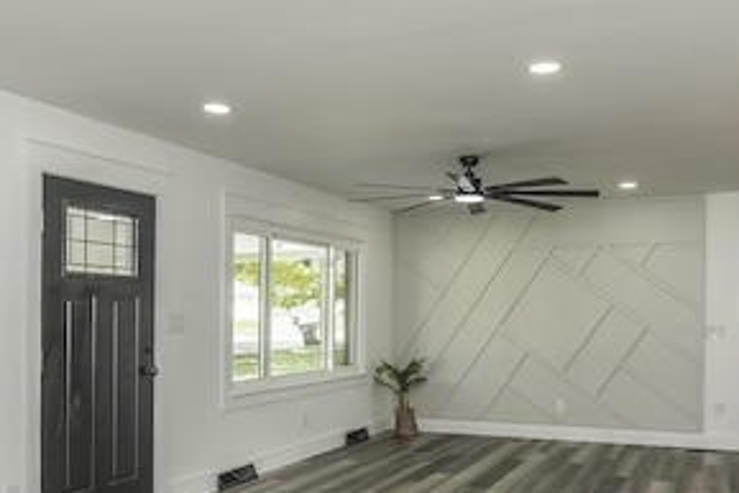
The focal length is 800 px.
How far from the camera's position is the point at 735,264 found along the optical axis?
23.9 feet

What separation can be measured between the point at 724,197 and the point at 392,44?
513cm

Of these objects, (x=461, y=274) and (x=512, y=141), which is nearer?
(x=512, y=141)

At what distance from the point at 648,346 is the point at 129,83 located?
5.62 m

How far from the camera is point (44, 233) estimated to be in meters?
4.47

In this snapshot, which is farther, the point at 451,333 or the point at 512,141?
the point at 451,333

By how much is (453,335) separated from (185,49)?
558 centimetres

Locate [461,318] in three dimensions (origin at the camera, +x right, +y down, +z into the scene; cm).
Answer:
(100, 78, 848)

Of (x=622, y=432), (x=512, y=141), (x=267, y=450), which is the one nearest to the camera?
(x=512, y=141)

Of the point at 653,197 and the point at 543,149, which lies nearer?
the point at 543,149

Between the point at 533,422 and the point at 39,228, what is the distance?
5419mm

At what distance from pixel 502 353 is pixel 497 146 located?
11.4 ft

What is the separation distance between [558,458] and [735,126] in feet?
11.4

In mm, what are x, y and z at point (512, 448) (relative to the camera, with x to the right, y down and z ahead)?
(1388, 1951, 7491)

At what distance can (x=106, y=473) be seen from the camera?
4.78 m

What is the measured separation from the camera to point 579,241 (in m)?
8.01

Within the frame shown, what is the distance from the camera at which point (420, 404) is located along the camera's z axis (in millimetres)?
8624

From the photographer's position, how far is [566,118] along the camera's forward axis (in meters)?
4.62

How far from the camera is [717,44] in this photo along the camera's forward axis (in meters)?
3.29

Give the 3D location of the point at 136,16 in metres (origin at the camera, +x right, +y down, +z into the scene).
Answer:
(-0.88, -0.87, 3.15)

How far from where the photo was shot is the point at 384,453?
721 cm

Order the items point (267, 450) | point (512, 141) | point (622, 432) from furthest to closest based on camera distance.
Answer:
point (622, 432)
point (267, 450)
point (512, 141)

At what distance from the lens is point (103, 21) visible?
127 inches
